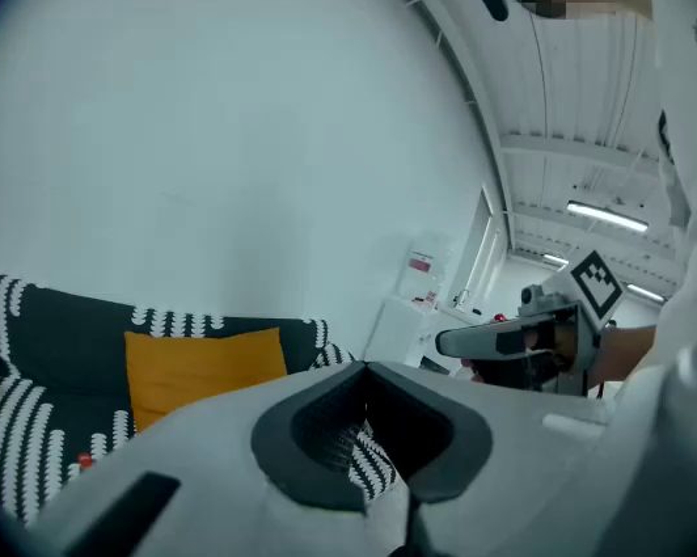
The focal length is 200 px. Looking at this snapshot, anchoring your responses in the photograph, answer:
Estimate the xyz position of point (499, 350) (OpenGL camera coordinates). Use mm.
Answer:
(134, -67, -144)

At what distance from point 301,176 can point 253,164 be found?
19.3cm

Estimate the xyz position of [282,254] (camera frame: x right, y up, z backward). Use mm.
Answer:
(-269, 94, -783)

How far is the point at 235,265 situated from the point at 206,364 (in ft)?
1.139

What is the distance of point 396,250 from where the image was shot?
49.76 inches

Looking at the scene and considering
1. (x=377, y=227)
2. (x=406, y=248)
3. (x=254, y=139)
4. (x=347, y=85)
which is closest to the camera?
(x=254, y=139)

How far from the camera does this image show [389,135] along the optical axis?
92.0cm

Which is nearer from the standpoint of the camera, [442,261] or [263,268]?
[263,268]

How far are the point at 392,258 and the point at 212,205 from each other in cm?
102.2

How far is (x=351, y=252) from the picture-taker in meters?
1.019

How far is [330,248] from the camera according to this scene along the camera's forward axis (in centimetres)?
92.5

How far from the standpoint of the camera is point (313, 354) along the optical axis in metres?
0.921

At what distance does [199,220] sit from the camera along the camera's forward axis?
0.552 meters

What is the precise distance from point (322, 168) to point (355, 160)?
19.1cm

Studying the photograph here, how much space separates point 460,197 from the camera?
172.3cm

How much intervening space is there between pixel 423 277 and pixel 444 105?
1407 millimetres

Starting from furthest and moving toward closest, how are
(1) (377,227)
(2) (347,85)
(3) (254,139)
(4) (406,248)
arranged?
1. (4) (406,248)
2. (1) (377,227)
3. (2) (347,85)
4. (3) (254,139)

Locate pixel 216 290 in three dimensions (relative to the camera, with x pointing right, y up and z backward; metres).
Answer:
(-0.476, -0.046, -0.654)

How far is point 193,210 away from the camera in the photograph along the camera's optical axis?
0.527 meters

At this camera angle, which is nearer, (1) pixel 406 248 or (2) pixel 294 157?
(2) pixel 294 157

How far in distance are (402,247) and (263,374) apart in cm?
109.0

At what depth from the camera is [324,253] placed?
35.87 inches

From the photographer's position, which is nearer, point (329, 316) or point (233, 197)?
point (233, 197)
